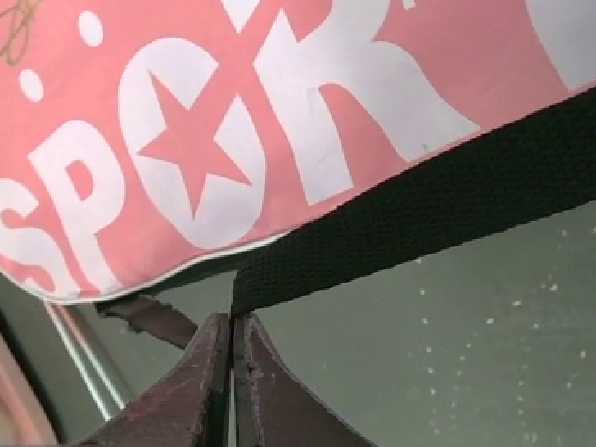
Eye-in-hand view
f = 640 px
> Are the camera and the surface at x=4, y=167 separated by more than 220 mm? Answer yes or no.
yes
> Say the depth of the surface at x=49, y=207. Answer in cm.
~39.5 cm
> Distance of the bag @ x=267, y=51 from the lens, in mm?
~265 mm
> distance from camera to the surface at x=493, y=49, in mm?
~207 mm
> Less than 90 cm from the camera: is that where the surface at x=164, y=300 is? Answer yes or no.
yes
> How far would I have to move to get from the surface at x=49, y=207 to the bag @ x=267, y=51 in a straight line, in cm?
~20.3 cm
